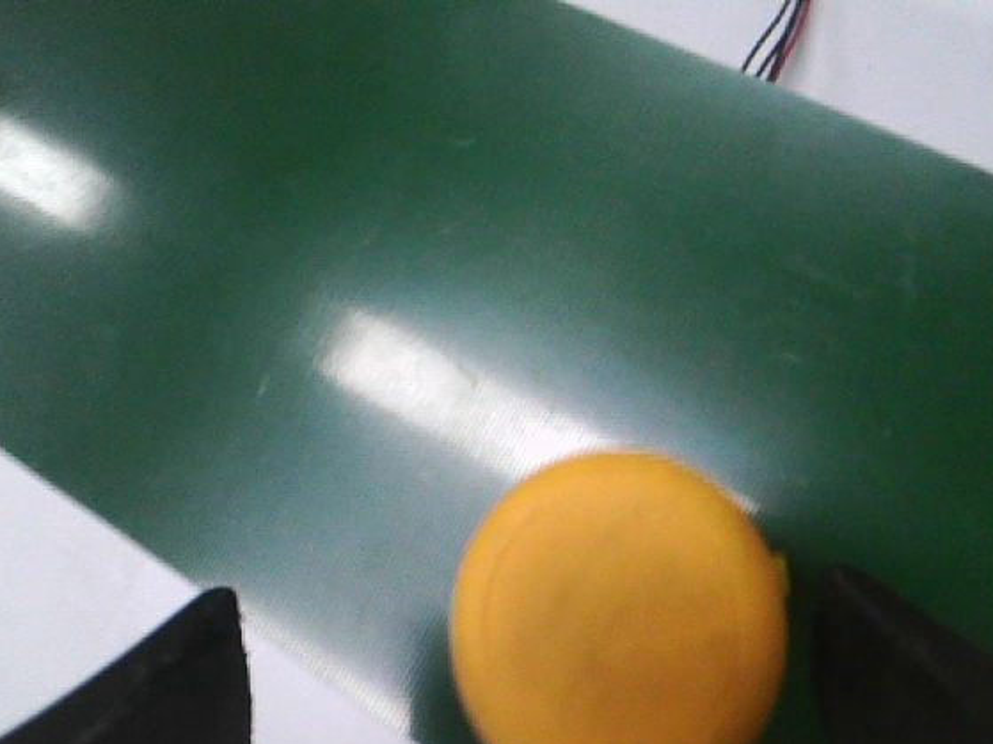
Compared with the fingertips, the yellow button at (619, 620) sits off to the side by 1.1 cm to the right.
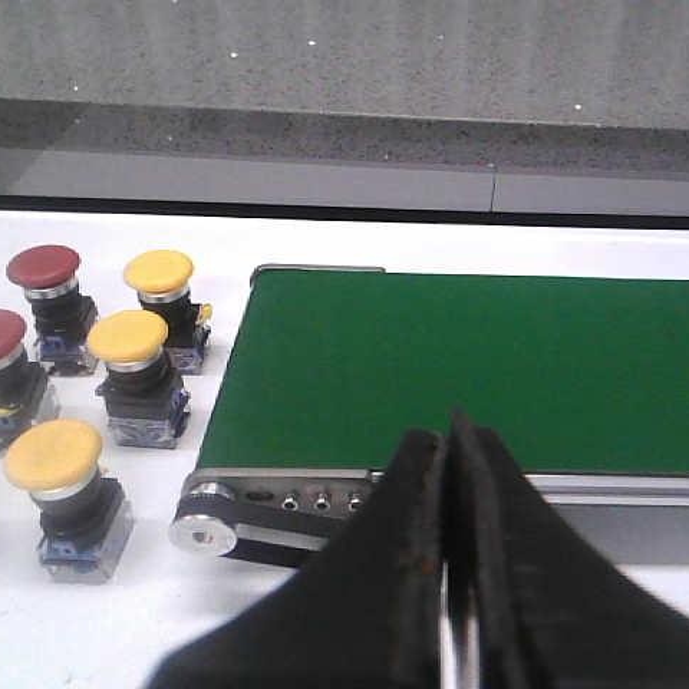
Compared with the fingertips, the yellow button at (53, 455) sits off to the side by 16.6 cm to the left.
